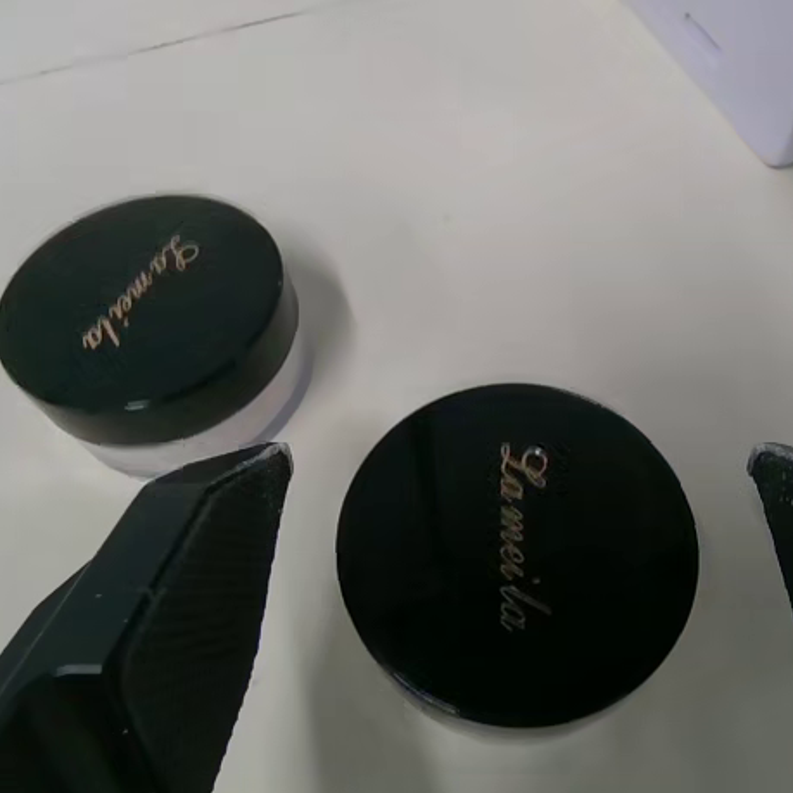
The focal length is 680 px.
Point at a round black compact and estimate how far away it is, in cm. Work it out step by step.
Location: (519, 539)
Edges: (337, 556), (697, 556)
Apparent span = 697 − 337 = 360 px
Real span ≈ 5.1 cm
Depth = focal length × real span ÷ apparent span = 680 × 5.1 ÷ 360 = 9.6 cm
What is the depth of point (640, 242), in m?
0.163
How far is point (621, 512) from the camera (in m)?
0.098
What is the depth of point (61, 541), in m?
0.128
